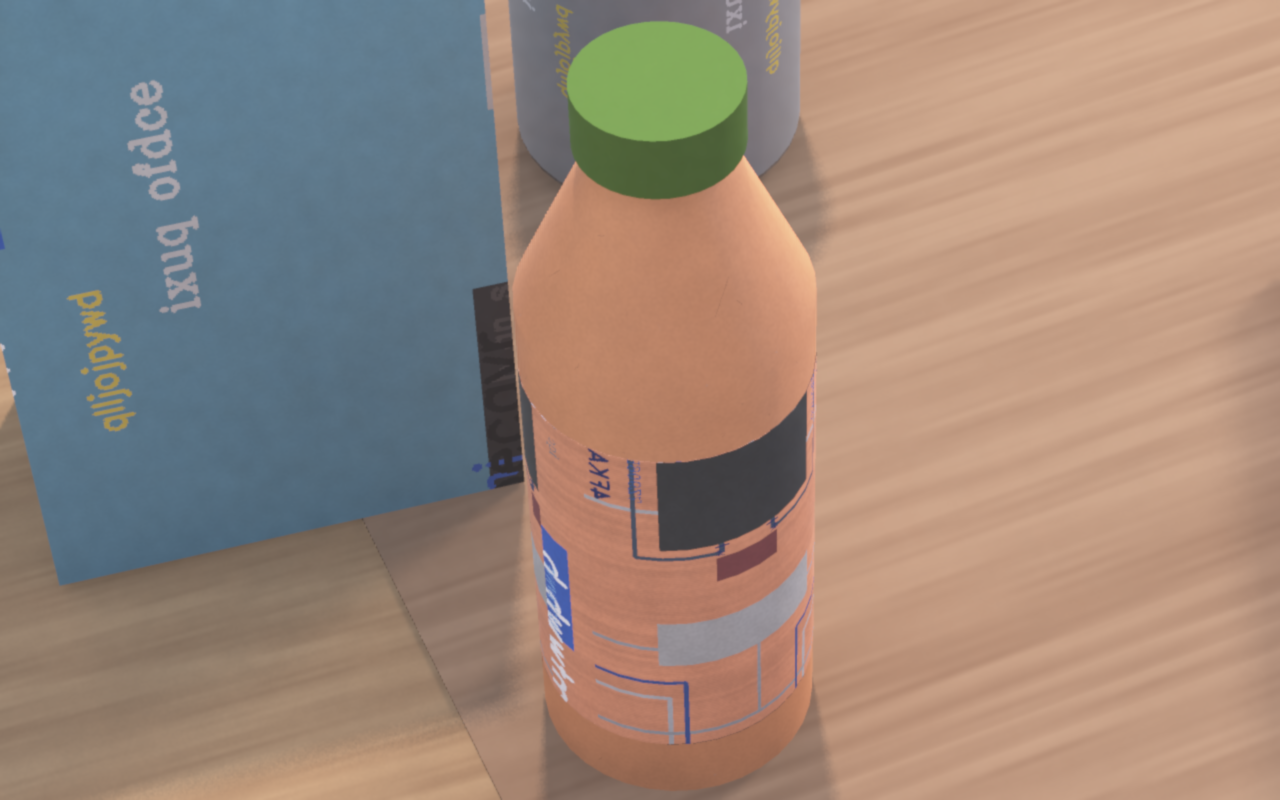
Input: Looking at this photo, what's the depth of the bottle at pixel (669, 423)? Reply in plain English.
Output: The bottle at pixel (669, 423) has a depth from the camera of 22.7 inches.
Input: Looking at this photo, what's the depth of point (1087, 296)? Reply in plain English.
Output: Point (1087, 296) has a depth from the camera of 29.2 inches.
Input: Looking at this photo, what's the depth of point (240, 650)? Reply in plain English.
Output: Point (240, 650) has a depth from the camera of 26.8 inches.
Input: Looking at this photo, what's the depth of point (105, 243)? Reply in plain English.
Output: Point (105, 243) has a depth from the camera of 24.8 inches.
Input: Looking at this photo, what's the depth of point (695, 387)? Reply in plain English.
Output: Point (695, 387) has a depth from the camera of 22.5 inches.
Input: Looking at this photo, what's the depth of point (674, 276)? Reply in plain English.
Output: Point (674, 276) has a depth from the camera of 22.1 inches.
